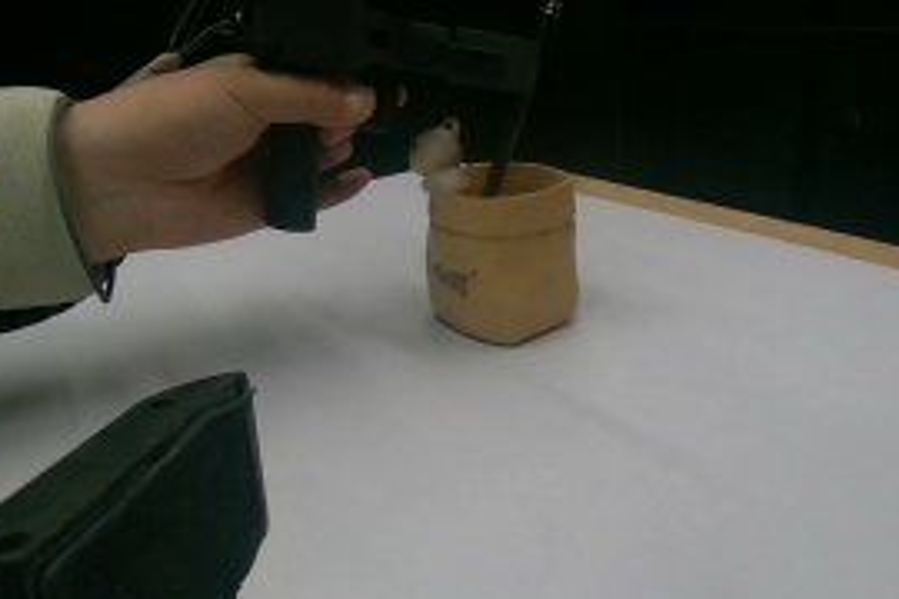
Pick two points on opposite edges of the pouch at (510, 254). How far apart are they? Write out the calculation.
Real span: about 7.7 cm
Edge pixels: (427, 254), (577, 254)
Span in pixels = 577 - 427 = 150 px
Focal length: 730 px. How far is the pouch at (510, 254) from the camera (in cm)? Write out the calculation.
Depth = focal length * real span / span in pixels = 730 * 7.7 / 150 = 37.5 cm
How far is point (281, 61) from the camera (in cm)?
31.1
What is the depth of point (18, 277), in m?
0.305
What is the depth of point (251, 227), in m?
0.361
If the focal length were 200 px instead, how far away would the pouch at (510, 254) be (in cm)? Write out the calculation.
Depth = focal length * real span / span in pixels = 200 * 7.7 / 150 = 10.3 cm
